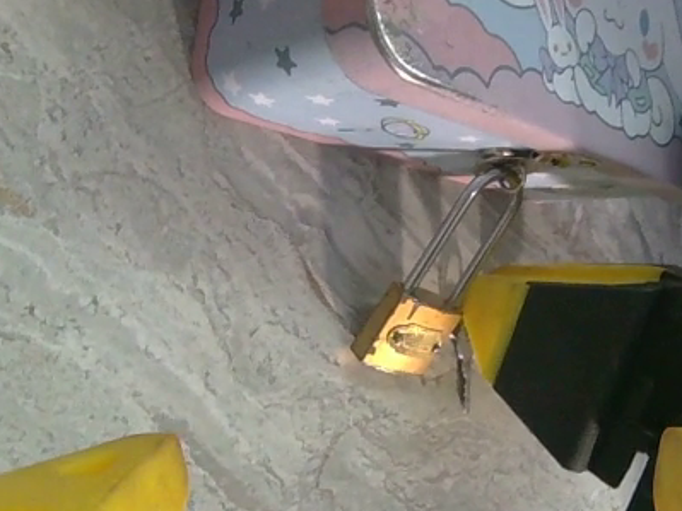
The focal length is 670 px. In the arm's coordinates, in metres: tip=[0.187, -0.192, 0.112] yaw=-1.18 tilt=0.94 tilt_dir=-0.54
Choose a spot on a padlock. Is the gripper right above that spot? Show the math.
Padlock: pixel (405, 330)
Spot straight below the gripper: (113, 377)
Error right in the picture ≈ 0.080 m
Error up in the picture ≈ 0.007 m
Picture right, in the arm's axes = (cos(yaw), sin(yaw)) = (cos(-1.18), sin(-1.18)) = (0.381, -0.925)
Picture up, in the arm's axes = (-sin(yaw), cos(yaw)) = (0.925, 0.381)
Move = error right * picture right + error up * picture up = 0.080 * (0.381, -0.925) + 0.007 * (0.925, 0.381) = (0.037, -0.071) m
Goal = tip + move = (0.187, -0.192) + (0.037, -0.071) = (0.224, -0.263) m
Length of the move = sqrt(0.037^2 + (-0.071)^2) = 0.080 m
Lined up (within 0.02 m)? 0.080 >= 0.02, so no
